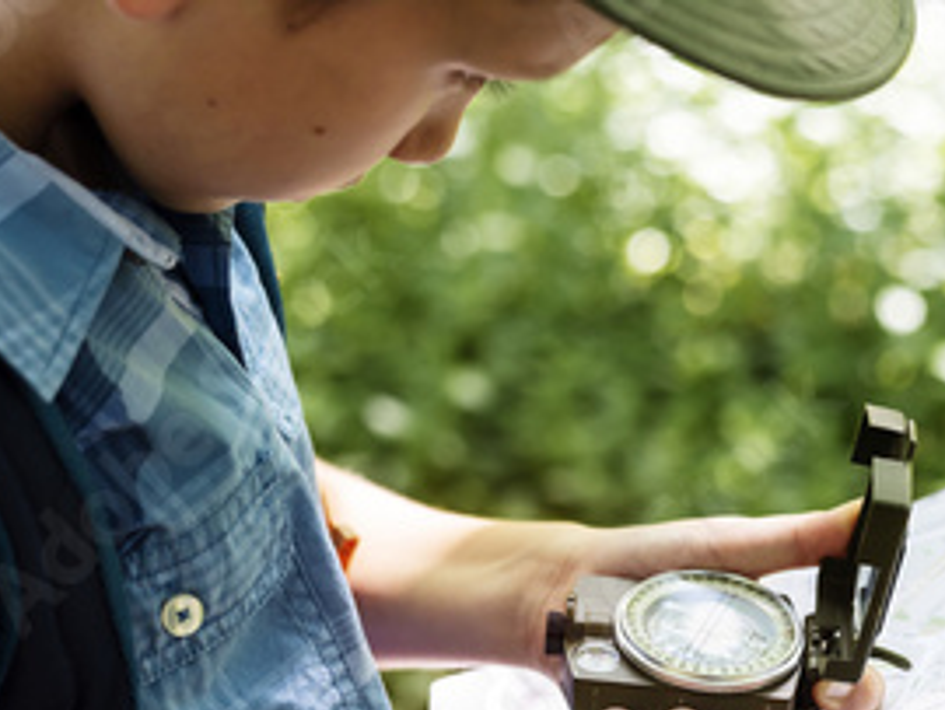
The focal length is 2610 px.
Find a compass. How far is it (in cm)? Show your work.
Position in the image: (743, 620)
Endpoints: (572, 708), (904, 533)
Size in the image = √((904 - 572)² + (708 - 533)²) = 375 px
Actual size ≈ 9.7 cm
Distance from the camera = focal length · actual size / size in the image = 2610 · 9.7 / 375 = 67.5 cm
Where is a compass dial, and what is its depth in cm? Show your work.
Position in the image: (708, 631)
Endpoints: (614, 617), (799, 645)
Size in the image = √((799 - 614)² + (645 - 617)²) = 187 px
Actual size ≈ 4.9 cm
Distance from the camera = focal length · actual size / size in the image = 2610 · 4.9 / 187 = 68.4 cm
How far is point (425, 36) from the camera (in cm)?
55.6
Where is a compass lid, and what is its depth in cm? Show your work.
Position in the image: (869, 550)
Endpoints: (834, 680), (897, 410)
Size in the image = √((897 - 834)² + (680 - 410)²) = 277 px
Actual size ≈ 7.1 cm
Distance from the camera = focal length · actual size / size in the image = 2610 · 7.1 / 277 = 66.9 cm
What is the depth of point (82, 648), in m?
0.556
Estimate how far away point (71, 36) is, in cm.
55.9
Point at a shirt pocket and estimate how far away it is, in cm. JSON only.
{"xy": [239, 701], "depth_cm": 60.6}
